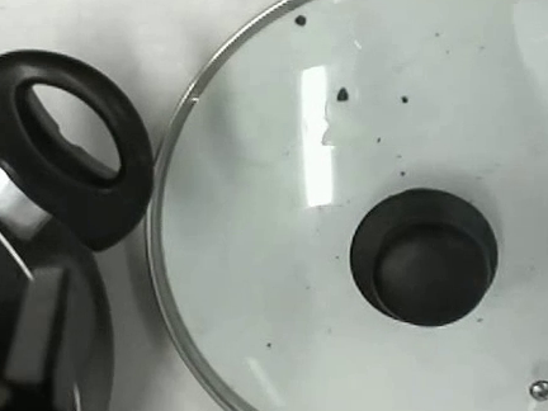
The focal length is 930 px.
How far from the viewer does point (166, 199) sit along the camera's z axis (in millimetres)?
447

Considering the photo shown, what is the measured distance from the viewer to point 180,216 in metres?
0.449

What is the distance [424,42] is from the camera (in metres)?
0.421

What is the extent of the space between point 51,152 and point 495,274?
0.215 meters

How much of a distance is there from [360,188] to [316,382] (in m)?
0.103

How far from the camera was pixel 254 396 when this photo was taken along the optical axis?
477 millimetres

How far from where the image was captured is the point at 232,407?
1.551 ft

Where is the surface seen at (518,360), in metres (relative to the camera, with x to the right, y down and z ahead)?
(0.114, 0.074, 0.463)

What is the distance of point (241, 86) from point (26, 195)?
5.01 inches

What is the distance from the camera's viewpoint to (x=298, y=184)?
442mm

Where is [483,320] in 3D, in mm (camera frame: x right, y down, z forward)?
(97, 54, 457)

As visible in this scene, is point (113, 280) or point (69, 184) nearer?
point (69, 184)

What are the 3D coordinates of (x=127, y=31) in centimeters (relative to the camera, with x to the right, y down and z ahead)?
(-6.9, -8.2, 43.0)

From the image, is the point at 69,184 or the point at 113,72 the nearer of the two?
the point at 69,184

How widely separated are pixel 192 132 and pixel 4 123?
0.125 metres

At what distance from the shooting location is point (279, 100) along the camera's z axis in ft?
1.416

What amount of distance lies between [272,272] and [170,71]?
4.27 inches

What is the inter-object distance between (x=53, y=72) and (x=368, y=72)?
159mm

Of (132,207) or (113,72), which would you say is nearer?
(132,207)

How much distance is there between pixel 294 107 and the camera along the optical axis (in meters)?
0.432

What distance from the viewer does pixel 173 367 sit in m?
0.478
